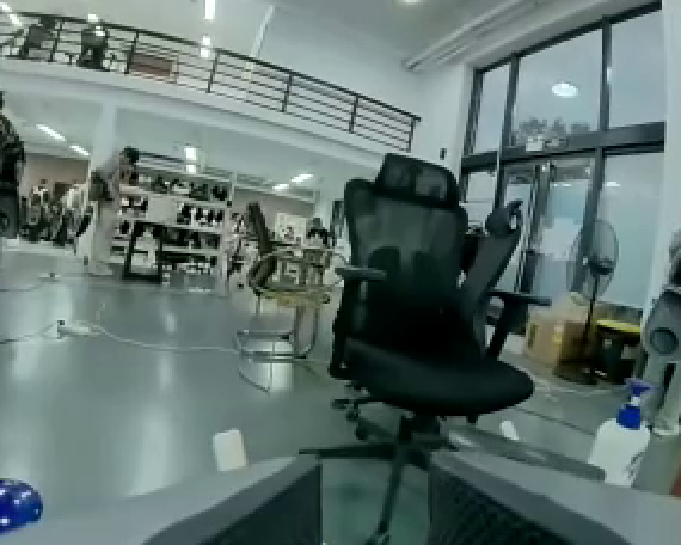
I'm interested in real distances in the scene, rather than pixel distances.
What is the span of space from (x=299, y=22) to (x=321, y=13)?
17.47 inches

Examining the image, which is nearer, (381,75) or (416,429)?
(416,429)

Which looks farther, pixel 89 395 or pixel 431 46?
pixel 431 46

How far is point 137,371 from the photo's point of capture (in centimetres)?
168.3

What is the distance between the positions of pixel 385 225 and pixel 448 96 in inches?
217.51

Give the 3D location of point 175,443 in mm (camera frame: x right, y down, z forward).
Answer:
(-595, 600, 1169)

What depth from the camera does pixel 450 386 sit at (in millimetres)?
844

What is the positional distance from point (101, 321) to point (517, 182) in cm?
504.9

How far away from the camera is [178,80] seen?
16.733 feet

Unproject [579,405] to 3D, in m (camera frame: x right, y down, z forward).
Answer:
(1.583, 0.890, 2.025)

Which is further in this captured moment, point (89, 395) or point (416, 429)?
point (89, 395)

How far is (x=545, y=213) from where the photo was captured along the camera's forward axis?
428.6 centimetres

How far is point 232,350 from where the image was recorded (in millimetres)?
2271

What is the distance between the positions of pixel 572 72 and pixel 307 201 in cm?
482.9

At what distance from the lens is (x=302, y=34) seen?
5.781m

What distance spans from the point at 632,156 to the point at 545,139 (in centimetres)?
120.5

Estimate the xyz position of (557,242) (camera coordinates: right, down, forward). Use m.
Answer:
(2.725, -0.395, 4.076)

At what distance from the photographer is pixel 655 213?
3042 millimetres

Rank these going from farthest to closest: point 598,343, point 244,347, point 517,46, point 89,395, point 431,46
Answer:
1. point 431,46
2. point 517,46
3. point 598,343
4. point 244,347
5. point 89,395

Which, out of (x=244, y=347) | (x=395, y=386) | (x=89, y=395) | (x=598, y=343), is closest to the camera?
(x=395, y=386)

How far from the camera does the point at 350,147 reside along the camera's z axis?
19.225 ft

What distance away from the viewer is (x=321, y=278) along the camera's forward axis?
8.431 feet

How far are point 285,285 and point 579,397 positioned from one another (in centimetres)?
220.8
